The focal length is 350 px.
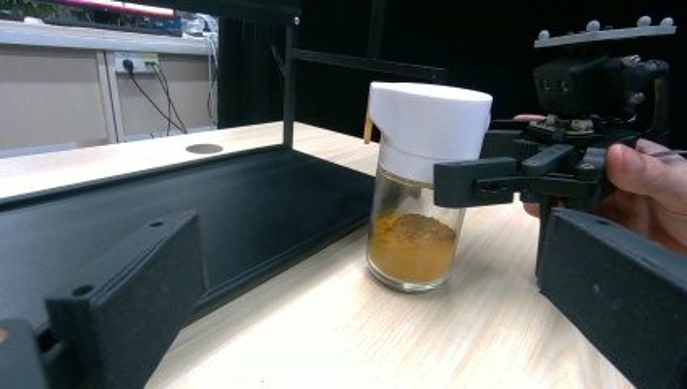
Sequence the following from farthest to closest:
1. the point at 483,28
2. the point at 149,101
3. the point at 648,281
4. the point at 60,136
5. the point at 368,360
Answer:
1. the point at 149,101
2. the point at 60,136
3. the point at 483,28
4. the point at 368,360
5. the point at 648,281

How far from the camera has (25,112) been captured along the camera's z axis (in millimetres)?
1254

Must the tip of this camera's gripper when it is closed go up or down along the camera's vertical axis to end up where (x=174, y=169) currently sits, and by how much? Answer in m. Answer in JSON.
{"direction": "up", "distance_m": 0.034}

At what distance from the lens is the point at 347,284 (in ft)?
0.774

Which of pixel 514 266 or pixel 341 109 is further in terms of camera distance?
pixel 341 109

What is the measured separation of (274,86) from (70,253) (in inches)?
57.19

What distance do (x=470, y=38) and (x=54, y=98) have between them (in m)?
1.487

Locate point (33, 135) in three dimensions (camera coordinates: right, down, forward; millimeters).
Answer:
(-1147, -221, 1291)

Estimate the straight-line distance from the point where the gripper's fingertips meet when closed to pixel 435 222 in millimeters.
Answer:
103

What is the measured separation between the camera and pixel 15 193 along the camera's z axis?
1.038ft

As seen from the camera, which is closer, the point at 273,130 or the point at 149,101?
the point at 273,130

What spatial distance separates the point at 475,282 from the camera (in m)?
0.251

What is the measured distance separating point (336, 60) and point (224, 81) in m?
1.258

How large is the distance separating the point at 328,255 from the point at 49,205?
227 millimetres

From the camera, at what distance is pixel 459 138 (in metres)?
0.182

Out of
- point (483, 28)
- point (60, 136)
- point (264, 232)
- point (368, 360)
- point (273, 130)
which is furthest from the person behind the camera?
point (60, 136)

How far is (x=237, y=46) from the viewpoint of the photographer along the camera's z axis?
4.735ft

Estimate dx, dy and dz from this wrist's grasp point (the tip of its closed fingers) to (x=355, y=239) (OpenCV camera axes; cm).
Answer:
(0.1, 2.9, 18.1)

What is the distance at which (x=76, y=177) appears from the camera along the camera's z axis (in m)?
0.363

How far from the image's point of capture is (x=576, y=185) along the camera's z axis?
0.187 m

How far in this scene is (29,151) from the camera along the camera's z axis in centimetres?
129.7

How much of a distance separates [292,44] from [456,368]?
0.381 meters

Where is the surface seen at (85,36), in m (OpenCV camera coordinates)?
(-0.970, -0.596, 1.310)

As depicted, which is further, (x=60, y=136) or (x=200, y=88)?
(x=200, y=88)

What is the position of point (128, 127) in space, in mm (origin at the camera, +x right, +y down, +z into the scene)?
(-950, -301, 1548)

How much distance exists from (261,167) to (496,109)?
2.868 feet

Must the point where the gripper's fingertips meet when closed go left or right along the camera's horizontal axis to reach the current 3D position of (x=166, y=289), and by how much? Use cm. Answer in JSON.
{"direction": "left", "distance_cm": 4.9}
